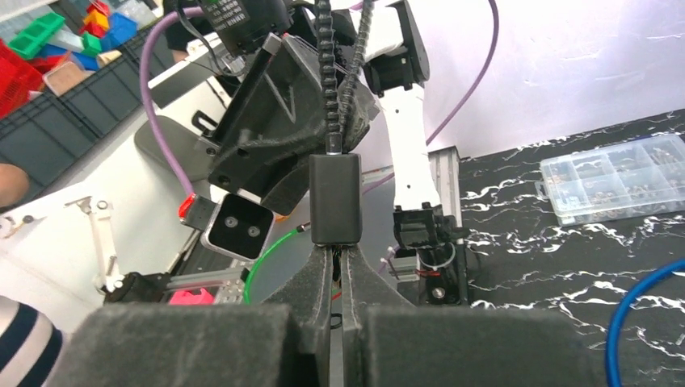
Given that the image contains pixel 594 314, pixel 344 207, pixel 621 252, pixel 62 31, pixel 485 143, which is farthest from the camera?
pixel 62 31

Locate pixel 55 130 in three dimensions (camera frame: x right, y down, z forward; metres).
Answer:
(-1.528, -0.356, 1.838)

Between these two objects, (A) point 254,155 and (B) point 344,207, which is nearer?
(B) point 344,207

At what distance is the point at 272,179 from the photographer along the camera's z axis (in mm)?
226

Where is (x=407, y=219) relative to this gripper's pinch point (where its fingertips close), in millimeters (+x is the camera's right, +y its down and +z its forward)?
(100, 15, 387)

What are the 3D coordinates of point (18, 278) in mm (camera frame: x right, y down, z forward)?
(-1512, 380, 1614)

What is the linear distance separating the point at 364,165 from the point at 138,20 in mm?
2591

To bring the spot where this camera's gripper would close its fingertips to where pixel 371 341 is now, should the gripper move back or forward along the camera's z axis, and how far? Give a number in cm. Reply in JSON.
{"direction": "back", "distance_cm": 11.4}

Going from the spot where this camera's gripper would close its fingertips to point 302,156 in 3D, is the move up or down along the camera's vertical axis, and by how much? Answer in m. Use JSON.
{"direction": "up", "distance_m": 0.042}

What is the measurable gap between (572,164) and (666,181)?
0.130 m

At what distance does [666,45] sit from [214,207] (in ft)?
2.633

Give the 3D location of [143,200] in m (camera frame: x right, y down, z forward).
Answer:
(-1.311, 0.021, 2.285)

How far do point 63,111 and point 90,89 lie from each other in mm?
232

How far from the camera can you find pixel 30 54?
1.894 m

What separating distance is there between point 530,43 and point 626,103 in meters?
0.236

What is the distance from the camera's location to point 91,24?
2.399 metres

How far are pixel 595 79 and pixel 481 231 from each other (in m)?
0.375

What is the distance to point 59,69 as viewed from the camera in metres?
1.922

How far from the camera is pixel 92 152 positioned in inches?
78.79

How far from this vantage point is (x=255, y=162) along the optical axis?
197 millimetres

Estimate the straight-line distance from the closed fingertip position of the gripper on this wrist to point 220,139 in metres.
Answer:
0.120

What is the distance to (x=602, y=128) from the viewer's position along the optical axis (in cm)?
69.8

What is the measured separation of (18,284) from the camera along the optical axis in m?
1.609

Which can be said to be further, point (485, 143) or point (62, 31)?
point (62, 31)

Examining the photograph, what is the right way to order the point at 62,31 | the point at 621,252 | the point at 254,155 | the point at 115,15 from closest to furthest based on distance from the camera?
the point at 254,155 → the point at 621,252 → the point at 62,31 → the point at 115,15

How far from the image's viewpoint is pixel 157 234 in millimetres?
2330

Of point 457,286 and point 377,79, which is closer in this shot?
point 377,79
